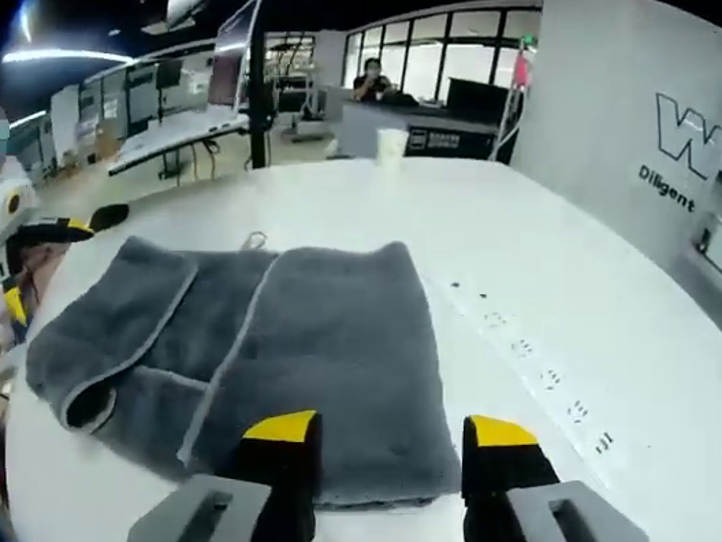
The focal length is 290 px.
- Which one is more distant from the lens: the surface at (547,144) or the surface at (617,278)?
- the surface at (547,144)
- Is the surface at (293,368) or the surface at (309,132) the nearer one?
- the surface at (293,368)
- Not the pixel distance, the real one: how far is the surface at (617,278) from the surface at (293,368), in cm?
- 52.0 cm
- what depth is the surface at (450,344) at
Report lengths in cm.
- 24.3 cm
- I need to know which of the surface at (373,117) and the surface at (509,242) is farther from the camera.
- the surface at (373,117)
